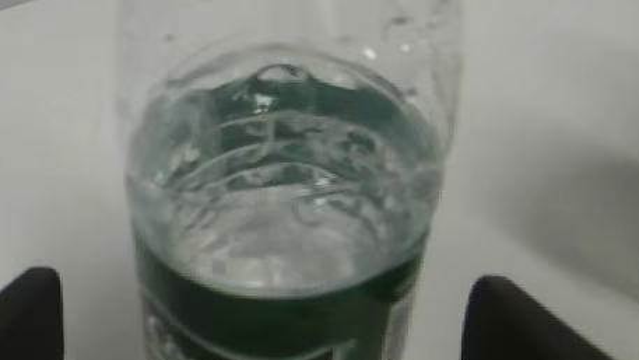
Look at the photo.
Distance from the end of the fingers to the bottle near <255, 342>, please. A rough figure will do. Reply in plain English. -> The gap between the jaw tips and the bottle near <255, 342> is about 0.01 m.
